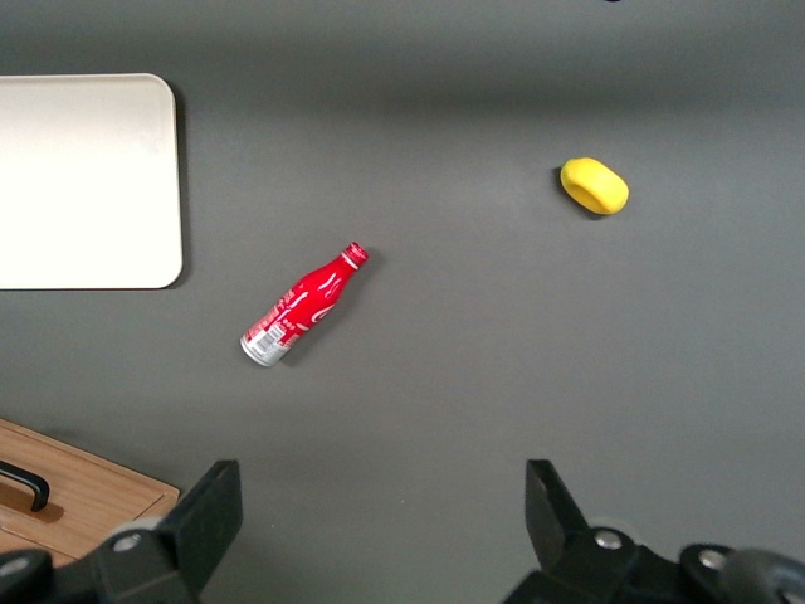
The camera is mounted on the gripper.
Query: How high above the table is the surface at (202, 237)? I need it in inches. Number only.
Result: 0.0
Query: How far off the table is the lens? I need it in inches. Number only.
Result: 24.4
